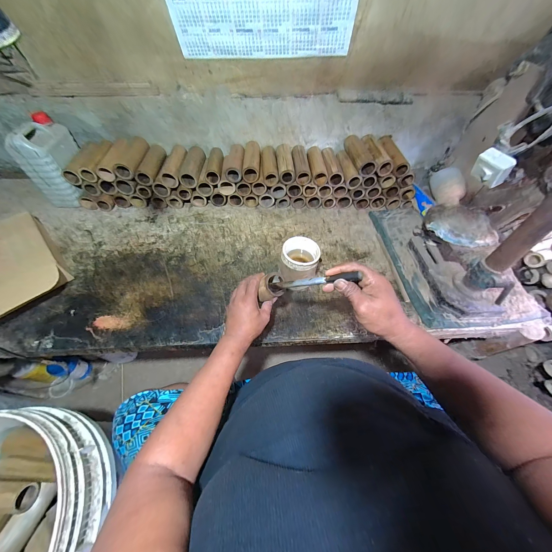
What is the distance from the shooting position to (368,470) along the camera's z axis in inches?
9.49

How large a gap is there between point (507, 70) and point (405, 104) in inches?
10.30

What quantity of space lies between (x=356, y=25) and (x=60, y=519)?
1206 mm

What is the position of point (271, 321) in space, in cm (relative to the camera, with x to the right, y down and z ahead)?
(-1.1, 11.9, 61.3)

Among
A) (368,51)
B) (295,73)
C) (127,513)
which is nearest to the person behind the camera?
(127,513)

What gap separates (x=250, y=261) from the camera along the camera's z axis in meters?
0.723

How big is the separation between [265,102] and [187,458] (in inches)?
37.17

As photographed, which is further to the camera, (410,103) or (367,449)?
(410,103)

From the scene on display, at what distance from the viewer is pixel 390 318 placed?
1.066 ft

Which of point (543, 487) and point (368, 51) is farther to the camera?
point (368, 51)

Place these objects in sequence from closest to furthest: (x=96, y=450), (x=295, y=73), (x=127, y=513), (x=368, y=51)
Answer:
(x=127, y=513) → (x=96, y=450) → (x=368, y=51) → (x=295, y=73)

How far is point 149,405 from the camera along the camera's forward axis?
518 millimetres

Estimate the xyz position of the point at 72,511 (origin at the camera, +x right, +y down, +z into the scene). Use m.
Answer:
(-0.351, 0.407, 0.405)

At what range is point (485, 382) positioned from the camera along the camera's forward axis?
30.8 cm

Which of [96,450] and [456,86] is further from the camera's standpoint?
[456,86]

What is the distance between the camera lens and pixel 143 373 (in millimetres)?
1021

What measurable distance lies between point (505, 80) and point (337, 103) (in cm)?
47.0

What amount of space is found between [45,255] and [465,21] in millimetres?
1257

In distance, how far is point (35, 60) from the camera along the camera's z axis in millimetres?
683

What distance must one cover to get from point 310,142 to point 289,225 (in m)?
0.328

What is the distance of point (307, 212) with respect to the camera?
2.863 feet

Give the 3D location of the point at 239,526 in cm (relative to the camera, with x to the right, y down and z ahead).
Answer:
(-3.1, 21.3, 19.9)

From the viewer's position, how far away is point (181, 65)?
0.730 metres
